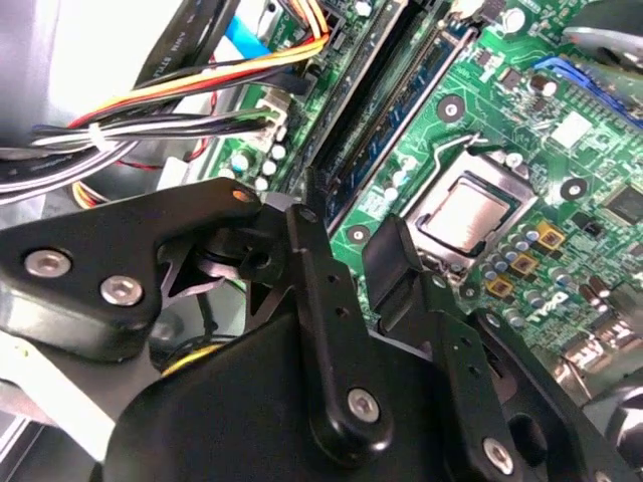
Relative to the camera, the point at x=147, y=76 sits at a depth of 12.2 cm.
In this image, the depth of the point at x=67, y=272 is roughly 6.7 cm.
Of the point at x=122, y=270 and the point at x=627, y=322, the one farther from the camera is the point at x=627, y=322.
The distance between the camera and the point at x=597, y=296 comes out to 21.2 cm.
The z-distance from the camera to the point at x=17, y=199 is 13.0 cm.
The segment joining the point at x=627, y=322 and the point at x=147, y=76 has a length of 25.5 cm.
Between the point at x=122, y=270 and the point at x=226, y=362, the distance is 2.6 cm.
